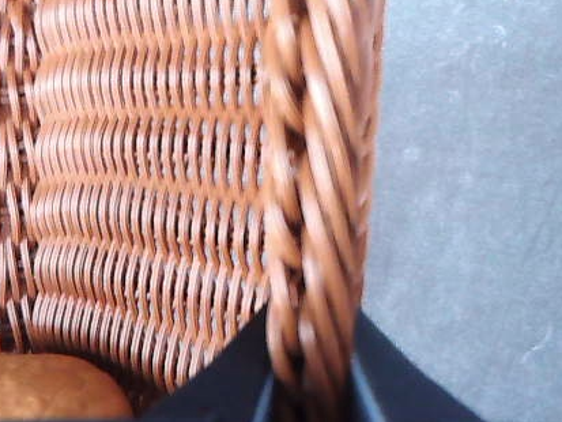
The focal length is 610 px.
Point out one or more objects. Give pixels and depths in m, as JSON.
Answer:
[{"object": "potato", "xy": [0, 409], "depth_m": 0.175}, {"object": "basket", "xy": [313, 135], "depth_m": 0.094}]

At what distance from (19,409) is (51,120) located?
0.10 m

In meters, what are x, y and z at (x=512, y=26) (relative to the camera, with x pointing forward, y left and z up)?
(0.388, -0.150, 0.120)

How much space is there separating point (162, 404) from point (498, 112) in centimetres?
33.1

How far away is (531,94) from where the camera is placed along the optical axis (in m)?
0.36

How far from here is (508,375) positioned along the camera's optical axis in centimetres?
31.0

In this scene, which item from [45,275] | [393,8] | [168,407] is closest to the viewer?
[168,407]

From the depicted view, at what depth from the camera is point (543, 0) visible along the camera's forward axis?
0.39 metres

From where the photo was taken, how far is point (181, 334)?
0.597ft

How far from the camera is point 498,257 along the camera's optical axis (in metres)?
0.33

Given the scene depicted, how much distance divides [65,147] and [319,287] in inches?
5.77

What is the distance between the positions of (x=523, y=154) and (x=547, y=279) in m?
0.08

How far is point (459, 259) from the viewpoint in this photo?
34.2 centimetres

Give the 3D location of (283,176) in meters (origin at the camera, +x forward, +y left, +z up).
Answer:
(0.096, 0.000, 0.005)

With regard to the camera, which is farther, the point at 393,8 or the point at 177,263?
the point at 393,8

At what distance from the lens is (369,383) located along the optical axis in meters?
0.09

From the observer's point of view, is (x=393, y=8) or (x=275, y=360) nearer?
(x=275, y=360)

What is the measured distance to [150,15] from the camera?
0.19 metres
